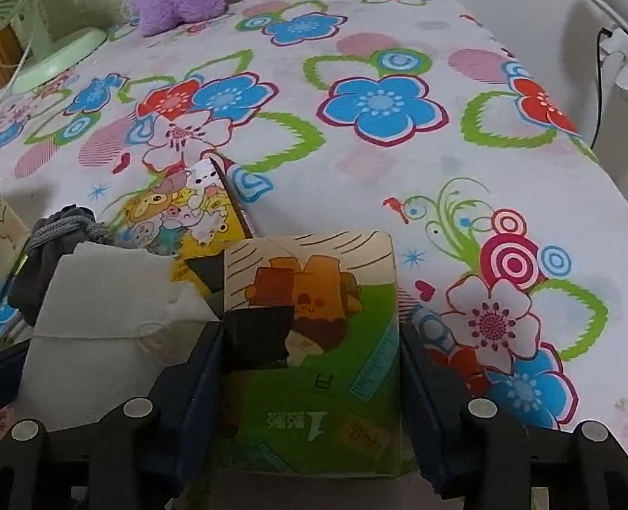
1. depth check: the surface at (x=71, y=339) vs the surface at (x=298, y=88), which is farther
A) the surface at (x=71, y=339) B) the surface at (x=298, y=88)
B
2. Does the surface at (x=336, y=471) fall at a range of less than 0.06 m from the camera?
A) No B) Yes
A
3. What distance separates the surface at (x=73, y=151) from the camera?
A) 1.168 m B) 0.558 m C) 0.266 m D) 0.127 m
C
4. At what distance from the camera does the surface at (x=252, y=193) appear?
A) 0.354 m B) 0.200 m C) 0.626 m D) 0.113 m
B
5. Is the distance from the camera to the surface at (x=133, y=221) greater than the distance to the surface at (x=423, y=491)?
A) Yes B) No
A
